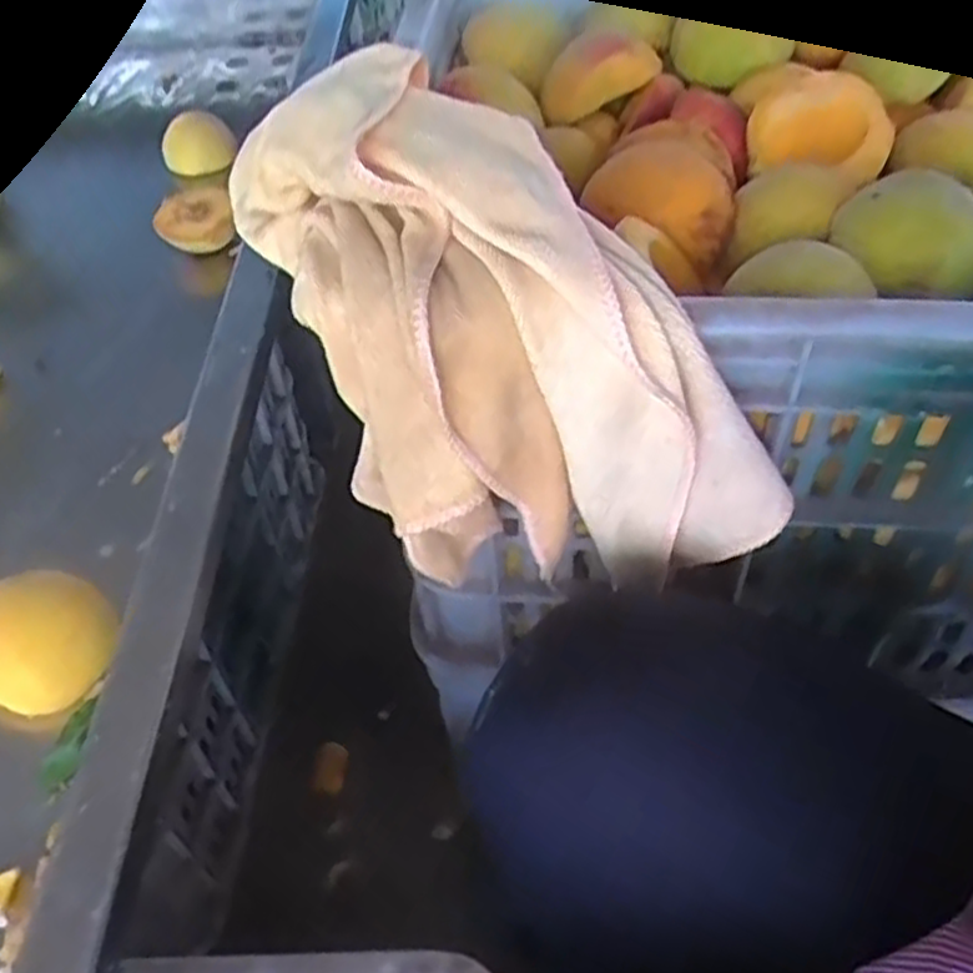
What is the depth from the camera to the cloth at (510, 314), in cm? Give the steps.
Edges: (344, 56), (652, 583)
Actual size across the view ≈ 24.7 cm
Apparent size = sqrt((652 - 344)^2 + (583 - 56)^2) = 610 px
Focal length ≈ 920 px
Depth = focal length * actual size / apparent size = 920 * 24.7 / 610 = 37.3 cm
